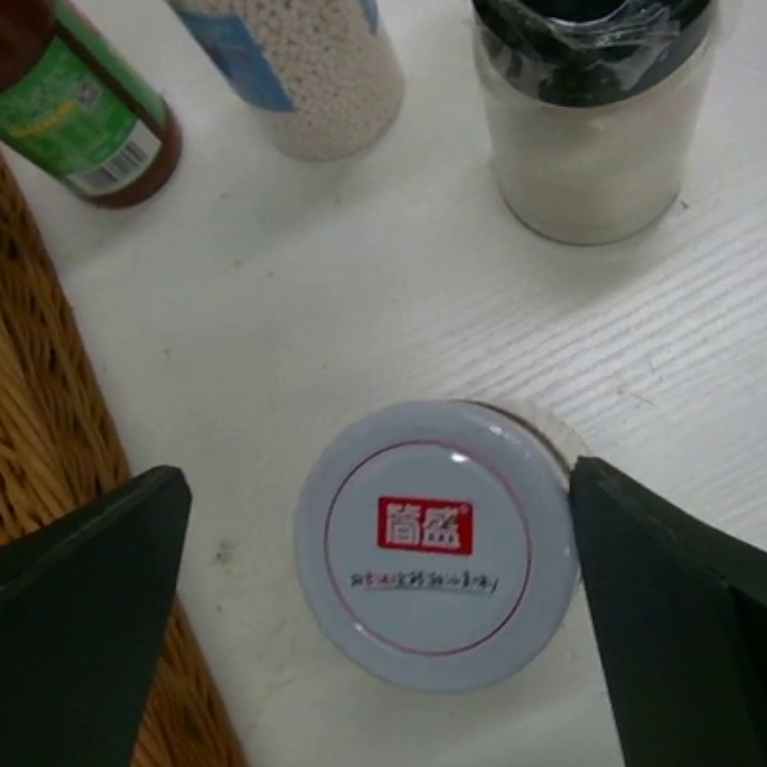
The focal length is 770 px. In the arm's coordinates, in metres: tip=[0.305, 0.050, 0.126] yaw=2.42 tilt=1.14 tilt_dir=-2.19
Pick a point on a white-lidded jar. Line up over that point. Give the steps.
White-lidded jar: at (438, 541)
Spot straight below the gripper: (392, 486)
Error right in the picture ≈ 0.010 m
Error up in the picture ≈ -0.011 m
Picture right, in the arm's axes = (cos(yaw), sin(yaw)) = (cos(2.42), sin(2.42)) = (-0.751, 0.661)
Picture up, in the arm's axes = (-sin(yaw), cos(yaw)) = (-0.661, -0.751)
Move = error right × picture right + error up × picture up = 0.010 × (-0.751, 0.661) + (-0.011) × (-0.661, -0.751) = (0.000, 0.015) m
Goal = tip + move = (0.305, 0.050) + (0.000, 0.015) = (0.305, 0.065) m
Distance to move = √(0.000² + 0.015²) = 0.015 m
Already lined up (within 0.02 m)? 0.015 < 0.02, so yes
